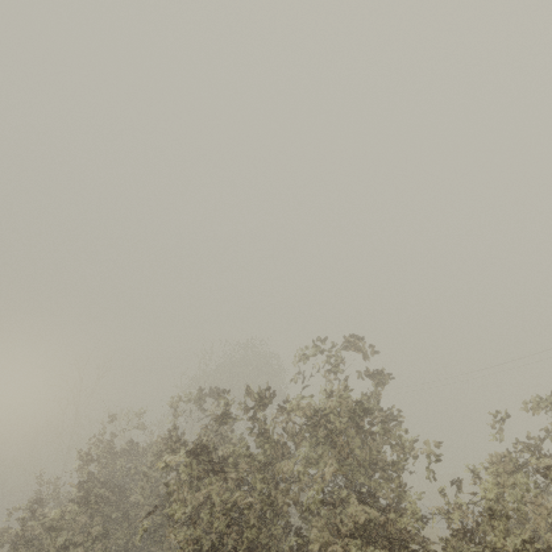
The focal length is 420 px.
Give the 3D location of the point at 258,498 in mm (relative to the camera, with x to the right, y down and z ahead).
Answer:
(-369, 4779, 8652)

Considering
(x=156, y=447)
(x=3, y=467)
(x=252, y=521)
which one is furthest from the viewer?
(x=3, y=467)

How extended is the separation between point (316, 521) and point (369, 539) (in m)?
1.56

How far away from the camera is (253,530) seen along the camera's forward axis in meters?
8.16

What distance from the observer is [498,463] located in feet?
27.1

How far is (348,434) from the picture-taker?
28.8 ft

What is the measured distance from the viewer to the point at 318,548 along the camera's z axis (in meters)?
7.58

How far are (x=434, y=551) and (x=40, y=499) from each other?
535 inches

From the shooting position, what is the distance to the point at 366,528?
25.1ft

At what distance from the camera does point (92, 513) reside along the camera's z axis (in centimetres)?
1301

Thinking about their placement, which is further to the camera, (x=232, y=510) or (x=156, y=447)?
(x=156, y=447)

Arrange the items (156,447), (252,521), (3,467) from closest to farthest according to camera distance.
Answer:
(252,521) < (156,447) < (3,467)

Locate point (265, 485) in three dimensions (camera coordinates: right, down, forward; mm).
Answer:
(-221, 4315, 8310)

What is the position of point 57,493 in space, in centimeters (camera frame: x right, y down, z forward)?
(-951, 961, 1770)

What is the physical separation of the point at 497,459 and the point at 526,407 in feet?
4.00

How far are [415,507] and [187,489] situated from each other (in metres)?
4.56

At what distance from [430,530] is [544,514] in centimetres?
2021

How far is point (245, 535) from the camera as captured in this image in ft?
26.2

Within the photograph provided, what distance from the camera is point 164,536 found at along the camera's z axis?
39.0ft

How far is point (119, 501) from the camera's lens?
14.4 m

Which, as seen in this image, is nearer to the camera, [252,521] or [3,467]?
[252,521]

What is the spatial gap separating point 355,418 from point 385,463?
4.47 ft

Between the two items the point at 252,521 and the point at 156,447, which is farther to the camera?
the point at 156,447
